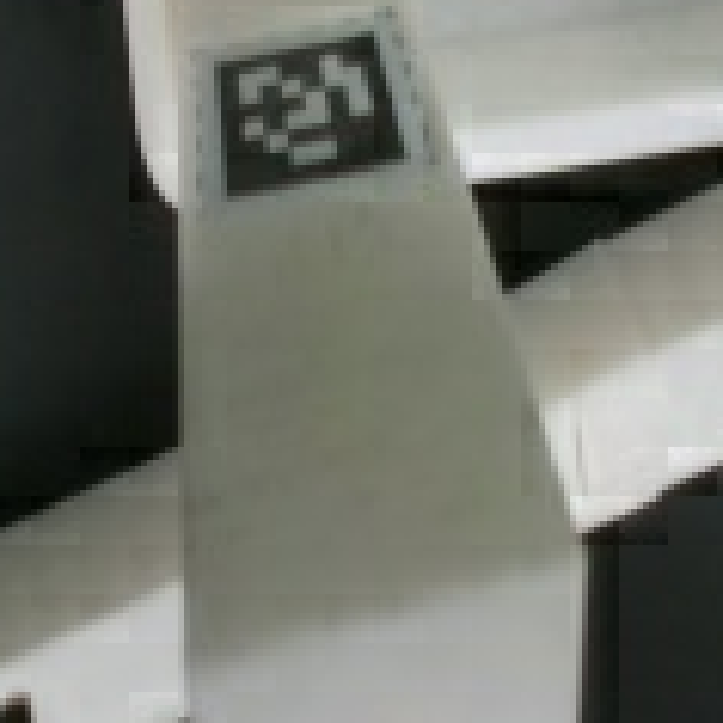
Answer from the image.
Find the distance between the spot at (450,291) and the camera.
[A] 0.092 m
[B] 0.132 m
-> [A] 0.092 m
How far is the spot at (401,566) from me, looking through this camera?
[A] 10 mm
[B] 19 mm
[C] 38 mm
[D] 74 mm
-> [D] 74 mm
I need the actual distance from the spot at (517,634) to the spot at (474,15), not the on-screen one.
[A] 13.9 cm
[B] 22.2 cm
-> [A] 13.9 cm
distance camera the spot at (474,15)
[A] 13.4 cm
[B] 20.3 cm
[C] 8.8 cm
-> [B] 20.3 cm
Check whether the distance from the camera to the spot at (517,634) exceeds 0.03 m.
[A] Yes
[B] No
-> [A] Yes
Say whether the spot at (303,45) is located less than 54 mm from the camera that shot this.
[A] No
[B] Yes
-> [A] No
